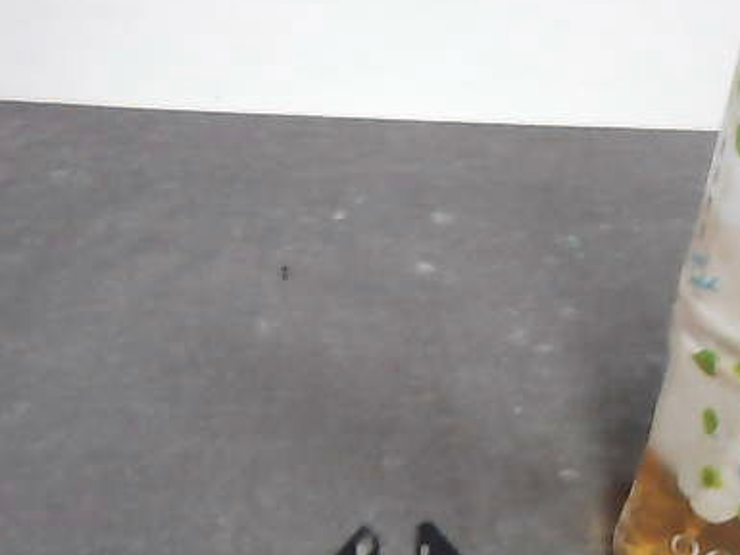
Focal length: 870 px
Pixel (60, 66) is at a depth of 27.8 inches.
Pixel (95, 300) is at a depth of 17.5 inches.
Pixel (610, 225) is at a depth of 21.8 inches.
